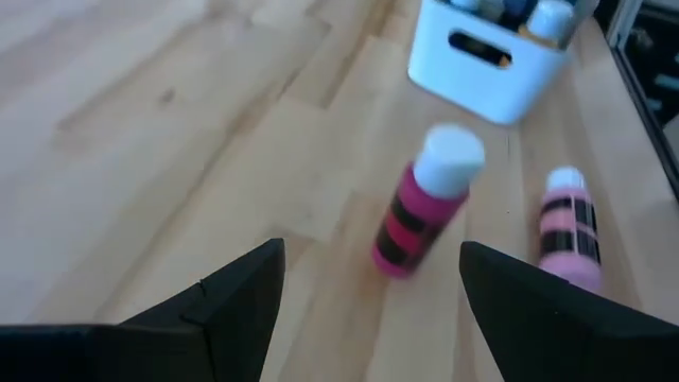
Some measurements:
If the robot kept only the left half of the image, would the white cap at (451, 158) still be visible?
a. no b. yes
a
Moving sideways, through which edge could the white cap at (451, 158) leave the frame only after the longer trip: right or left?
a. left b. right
a
